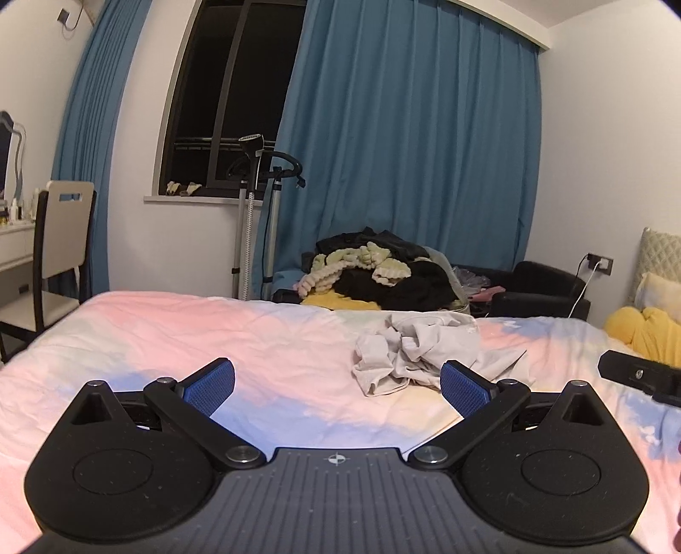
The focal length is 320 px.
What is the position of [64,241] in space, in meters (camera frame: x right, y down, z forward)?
(-1.015, -0.164, 0.855)

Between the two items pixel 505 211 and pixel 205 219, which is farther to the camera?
pixel 505 211

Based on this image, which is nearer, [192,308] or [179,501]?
[179,501]

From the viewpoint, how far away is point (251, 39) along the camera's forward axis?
144.5 centimetres

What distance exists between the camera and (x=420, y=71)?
59.22 inches

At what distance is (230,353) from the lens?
484 mm

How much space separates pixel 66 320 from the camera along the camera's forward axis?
44.3 centimetres

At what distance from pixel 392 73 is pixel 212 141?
109.6 centimetres

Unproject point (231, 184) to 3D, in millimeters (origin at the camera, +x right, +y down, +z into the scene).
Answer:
(-589, -565, 1649)

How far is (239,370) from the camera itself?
1.464 ft

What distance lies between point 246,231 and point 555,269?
1.680 meters

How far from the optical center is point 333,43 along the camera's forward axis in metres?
1.377

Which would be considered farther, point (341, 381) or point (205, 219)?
point (205, 219)

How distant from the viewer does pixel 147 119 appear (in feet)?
4.582

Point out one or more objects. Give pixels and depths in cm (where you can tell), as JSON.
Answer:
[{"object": "dark window", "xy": [221, 127]}, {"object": "black armchair", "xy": [541, 285], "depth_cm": 159.6}]

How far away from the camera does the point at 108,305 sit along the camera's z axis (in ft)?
1.716

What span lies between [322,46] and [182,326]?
1.634 meters

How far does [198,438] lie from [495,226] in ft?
6.887
